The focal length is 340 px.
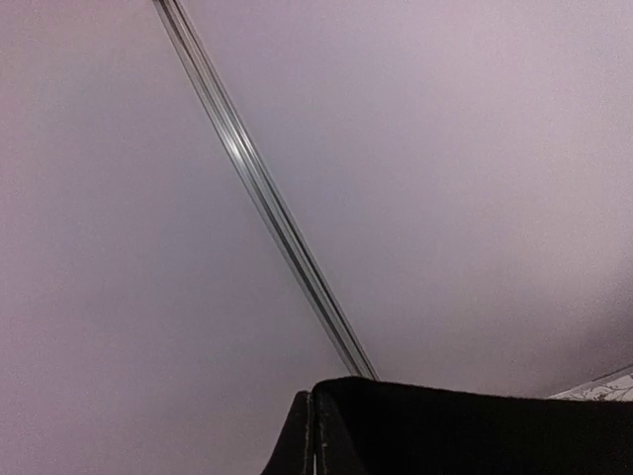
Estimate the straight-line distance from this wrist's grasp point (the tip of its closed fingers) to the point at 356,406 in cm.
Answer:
1.9

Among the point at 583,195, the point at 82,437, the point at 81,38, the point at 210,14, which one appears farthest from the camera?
the point at 210,14

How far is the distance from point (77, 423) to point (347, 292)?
1.411ft

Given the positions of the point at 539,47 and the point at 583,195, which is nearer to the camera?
the point at 539,47

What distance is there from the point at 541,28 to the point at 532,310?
0.408 metres

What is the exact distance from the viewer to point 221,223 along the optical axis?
431 mm

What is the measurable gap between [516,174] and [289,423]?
44.0 cm

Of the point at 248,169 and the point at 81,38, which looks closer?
the point at 81,38

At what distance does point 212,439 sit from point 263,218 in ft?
1.066

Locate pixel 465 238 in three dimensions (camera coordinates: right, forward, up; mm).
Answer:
(216, 447, -8)

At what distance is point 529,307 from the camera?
1.447 ft

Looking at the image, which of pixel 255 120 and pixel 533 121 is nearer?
pixel 533 121

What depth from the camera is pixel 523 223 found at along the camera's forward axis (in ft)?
1.338

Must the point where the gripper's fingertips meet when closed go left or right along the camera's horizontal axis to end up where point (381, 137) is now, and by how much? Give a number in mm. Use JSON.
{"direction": "right", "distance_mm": 92}

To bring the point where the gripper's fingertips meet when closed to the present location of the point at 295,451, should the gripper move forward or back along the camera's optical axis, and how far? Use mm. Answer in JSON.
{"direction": "back", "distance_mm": 32}

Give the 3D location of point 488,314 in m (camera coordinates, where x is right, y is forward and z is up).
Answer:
(0.273, 0.470, -0.127)

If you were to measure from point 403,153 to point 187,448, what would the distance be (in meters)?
0.434

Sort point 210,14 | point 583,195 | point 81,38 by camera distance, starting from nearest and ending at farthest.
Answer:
point 81,38 → point 583,195 → point 210,14

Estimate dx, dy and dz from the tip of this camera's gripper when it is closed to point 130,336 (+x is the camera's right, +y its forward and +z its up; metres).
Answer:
(-0.167, 0.172, -0.043)

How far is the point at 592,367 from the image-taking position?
0.423 metres

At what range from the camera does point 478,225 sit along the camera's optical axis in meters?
0.433

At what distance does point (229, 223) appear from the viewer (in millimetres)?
447

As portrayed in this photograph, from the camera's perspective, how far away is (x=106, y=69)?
33.4 centimetres

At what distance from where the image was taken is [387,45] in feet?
1.282

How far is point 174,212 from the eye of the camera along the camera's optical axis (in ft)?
1.208

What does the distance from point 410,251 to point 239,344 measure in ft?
0.899

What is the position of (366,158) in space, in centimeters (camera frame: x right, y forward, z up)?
(7.4, 45.9, 10.3)
